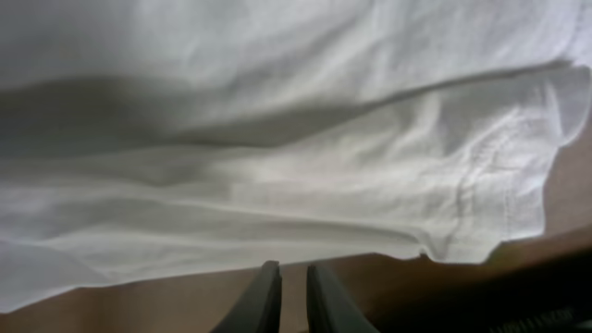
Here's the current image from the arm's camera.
<question>where's the white cloth at (237, 133) from the tool tip, lateral vertical and depth
A) 2 centimetres left, then 3 centimetres up, then 4 centimetres forward
B) 2 centimetres right, then 3 centimetres up, then 4 centimetres forward
C) 2 centimetres left, then 3 centimetres down, then 4 centimetres forward
D) 2 centimetres right, then 3 centimetres down, then 4 centimetres forward</question>
<answer>A</answer>
